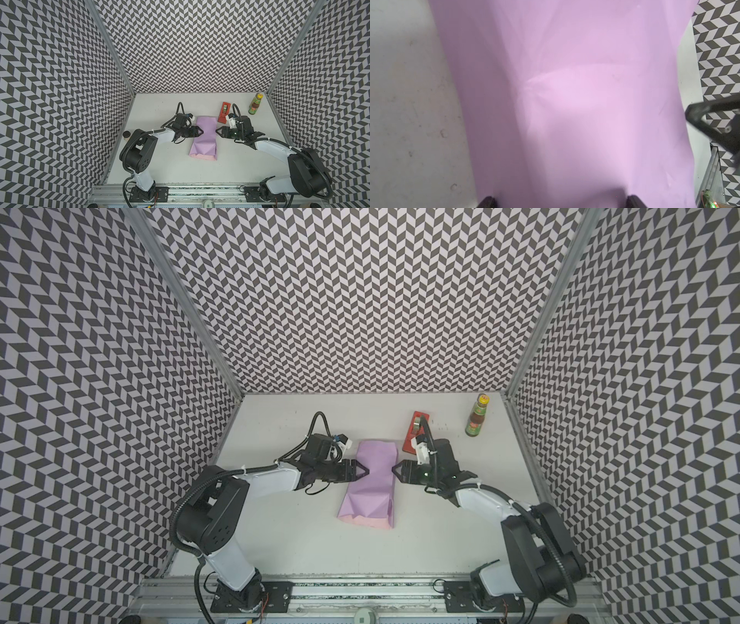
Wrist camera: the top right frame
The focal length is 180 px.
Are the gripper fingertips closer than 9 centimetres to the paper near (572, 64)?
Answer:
yes
